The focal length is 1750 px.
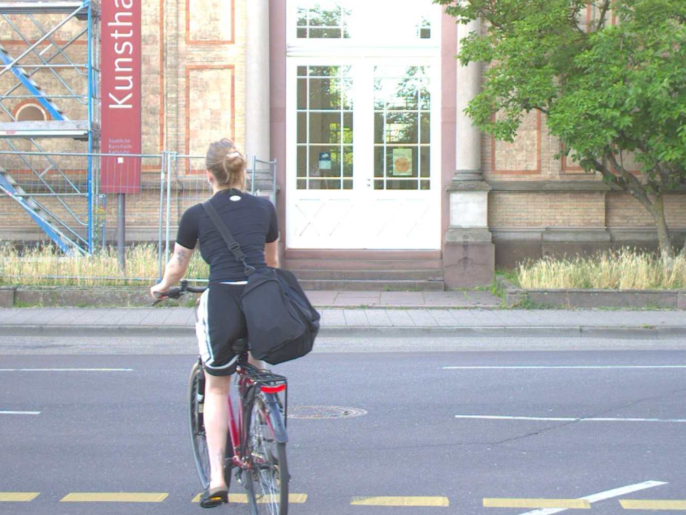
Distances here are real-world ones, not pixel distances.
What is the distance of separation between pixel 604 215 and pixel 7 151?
33.1 feet

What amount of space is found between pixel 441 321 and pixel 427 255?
6231 mm

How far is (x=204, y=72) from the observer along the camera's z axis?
29.7 metres

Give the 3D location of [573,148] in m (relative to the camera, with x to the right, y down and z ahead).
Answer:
(3.88, -1.82, 29.39)

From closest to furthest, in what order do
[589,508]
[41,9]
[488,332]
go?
[589,508], [488,332], [41,9]

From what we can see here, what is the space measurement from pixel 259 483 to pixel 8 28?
22.6 m

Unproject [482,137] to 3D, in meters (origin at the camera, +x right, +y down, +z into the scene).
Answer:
(2.32, -1.99, 29.11)

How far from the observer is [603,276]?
2577cm

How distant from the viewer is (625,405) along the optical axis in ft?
43.5

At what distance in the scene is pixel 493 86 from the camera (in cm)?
2918

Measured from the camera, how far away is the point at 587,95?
25332 mm

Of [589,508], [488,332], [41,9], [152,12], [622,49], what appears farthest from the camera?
[41,9]

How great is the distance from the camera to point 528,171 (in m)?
29.5

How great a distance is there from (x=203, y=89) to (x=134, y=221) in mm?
4119

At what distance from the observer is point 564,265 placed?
25570 mm

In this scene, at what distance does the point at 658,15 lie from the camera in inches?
965

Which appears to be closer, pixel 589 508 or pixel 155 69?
pixel 589 508

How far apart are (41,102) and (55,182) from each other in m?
1.38

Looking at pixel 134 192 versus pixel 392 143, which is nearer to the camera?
pixel 134 192

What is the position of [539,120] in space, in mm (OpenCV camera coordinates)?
(3327, -2311, 29490)

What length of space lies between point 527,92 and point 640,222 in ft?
9.54

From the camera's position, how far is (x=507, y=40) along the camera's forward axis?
26266 mm

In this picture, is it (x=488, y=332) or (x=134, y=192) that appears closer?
(x=488, y=332)
